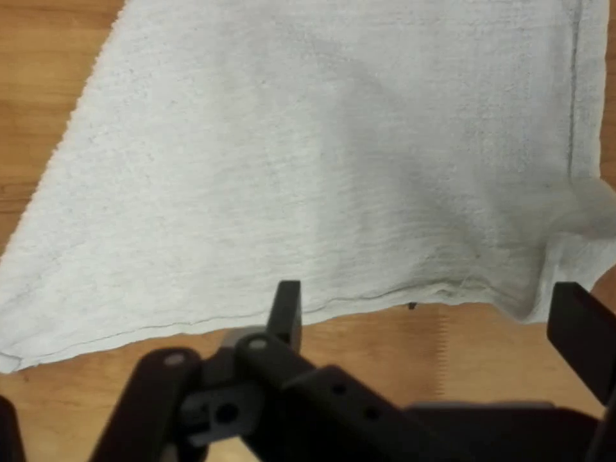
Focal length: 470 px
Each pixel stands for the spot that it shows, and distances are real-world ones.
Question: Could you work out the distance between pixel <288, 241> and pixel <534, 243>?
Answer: about 13.1cm

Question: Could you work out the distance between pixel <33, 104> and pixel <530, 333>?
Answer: about 30.5cm

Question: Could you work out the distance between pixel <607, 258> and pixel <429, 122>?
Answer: about 11.5cm

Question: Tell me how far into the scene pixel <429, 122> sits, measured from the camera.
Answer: about 23.7cm

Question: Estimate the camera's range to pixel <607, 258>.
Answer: about 23.1cm

